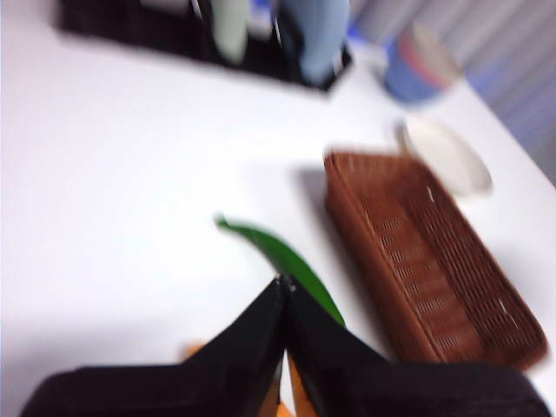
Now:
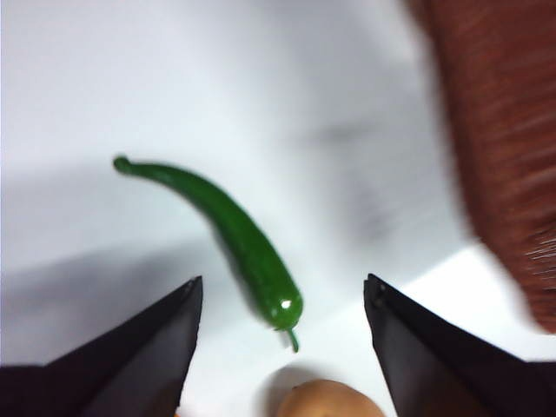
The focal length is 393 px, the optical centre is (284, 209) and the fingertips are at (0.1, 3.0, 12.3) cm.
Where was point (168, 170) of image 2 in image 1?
[257, 234]
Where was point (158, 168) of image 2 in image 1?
[249, 231]
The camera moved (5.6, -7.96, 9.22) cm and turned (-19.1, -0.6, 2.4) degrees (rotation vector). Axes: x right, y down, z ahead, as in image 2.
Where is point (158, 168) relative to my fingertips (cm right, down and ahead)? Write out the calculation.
In image 1: (249, 231)
Lens distortion: small
Without the rotation = (249, 231) rotated by (19.1, 0.6, -2.4) degrees = (250, 99)
Shift in x = 250 - 158 = 92 px
Pixels from centre = 250 - 284 = -34 px
Depth = (focal length * move right - pixels from centre * move ahead) / shift = (393 * 5.6 - (-34) * 9.22) / 92 = (2200.8 - (-313.48)) / 92 = 2514.28 / 92 = 27.3 cm
Right of the camera = (x - centre x) * depth / focal length = (158 - 284) * 27.3 / 393 = -8.8 cm
Down from the camera = (y - centre y) * depth / focal length = (168 - 209) * 27.3 / 393 = -2.8 cm
From the fingertips = (right, down, depth) - fingertips = (-8.8, -2.8, 27.3) - (0.1, 3.0, 12.3) = (-8.9, -5.8, 15.0) cm
Between the fingers? no
